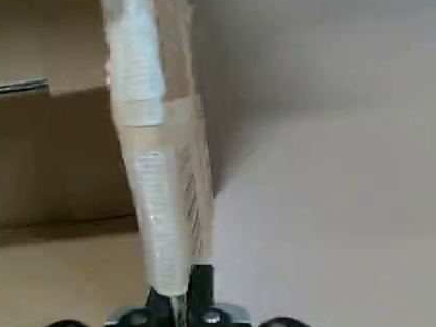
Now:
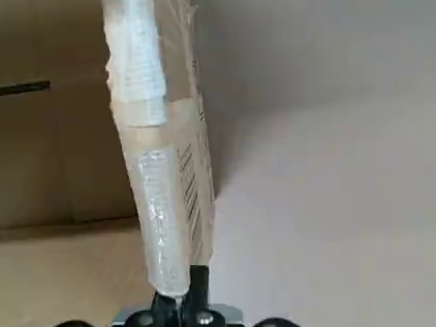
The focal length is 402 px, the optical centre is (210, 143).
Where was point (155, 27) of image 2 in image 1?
moved
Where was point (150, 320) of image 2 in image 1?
on the gripper
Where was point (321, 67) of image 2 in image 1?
[326, 12]
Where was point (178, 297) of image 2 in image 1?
moved
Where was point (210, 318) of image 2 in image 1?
on the gripper
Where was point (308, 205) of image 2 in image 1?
[306, 155]
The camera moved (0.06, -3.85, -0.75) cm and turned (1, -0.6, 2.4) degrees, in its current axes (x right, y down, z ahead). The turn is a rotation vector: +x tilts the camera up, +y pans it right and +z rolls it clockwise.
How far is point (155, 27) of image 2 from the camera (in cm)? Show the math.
In image 1: it moved, so can't triangulate
Depth by eye ≈ 11.2 cm
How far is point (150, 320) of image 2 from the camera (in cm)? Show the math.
In image 1: it moves with the camera, so can't triangulate
Depth by eye ≈ 10.8 cm
